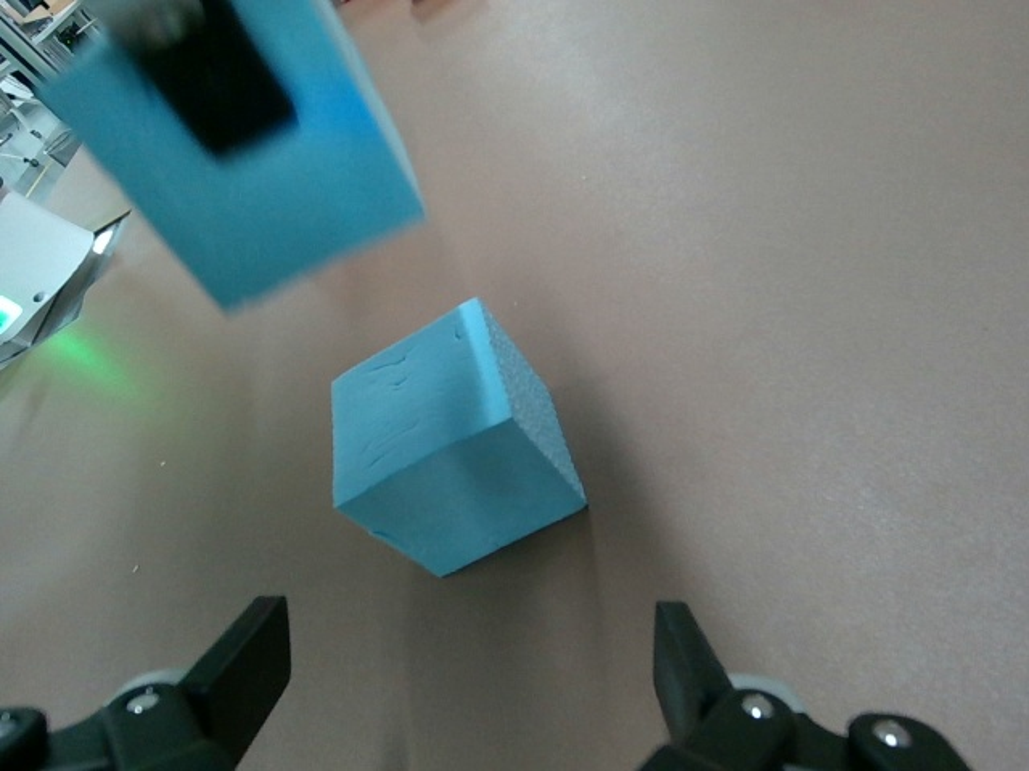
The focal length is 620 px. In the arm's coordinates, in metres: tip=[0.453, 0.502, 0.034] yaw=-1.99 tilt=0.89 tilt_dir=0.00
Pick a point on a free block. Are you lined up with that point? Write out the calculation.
Free block: at (452, 461)
Going straight down, the gripper lands at: (548, 657)
Offset right in the image ≈ -0.006 m
Offset up in the image ≈ 0.045 m
Image right, in the arm's axes = (cos(yaw), sin(yaw)) = (cos(-1.99), sin(-1.99)) = (-0.407, -0.913)
Image up, in the arm's axes = (-sin(yaw), cos(yaw)) = (0.913, -0.407)
Move = offset right * image right + offset up * image up = -0.006 * (-0.407, -0.913) + 0.045 * (0.913, -0.407) = (0.044, -0.013) m
Goal = tip + move = (0.453, 0.502) + (0.044, -0.013) = (0.497, 0.489) m
Distance to move = sqrt(0.044^2 + (-0.013)^2) = 0.046 m
Lined up (within 0.02 m)? 0.046 >= 0.02, so no
